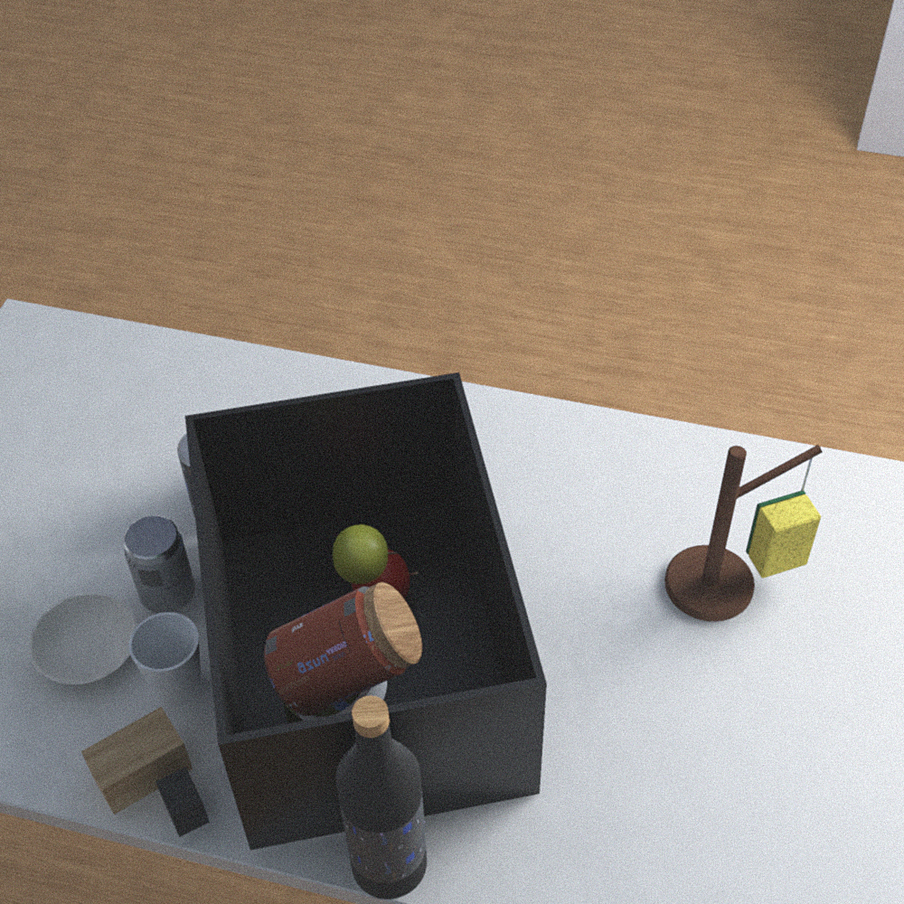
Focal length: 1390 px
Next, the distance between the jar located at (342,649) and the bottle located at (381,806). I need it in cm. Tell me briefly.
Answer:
Around 15 centimeters, point to point.
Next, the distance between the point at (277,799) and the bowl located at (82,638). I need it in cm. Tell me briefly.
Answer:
Around 36 centimeters, point to point.
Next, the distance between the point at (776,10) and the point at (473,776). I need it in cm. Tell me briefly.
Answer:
Around 296 centimeters, point to point.
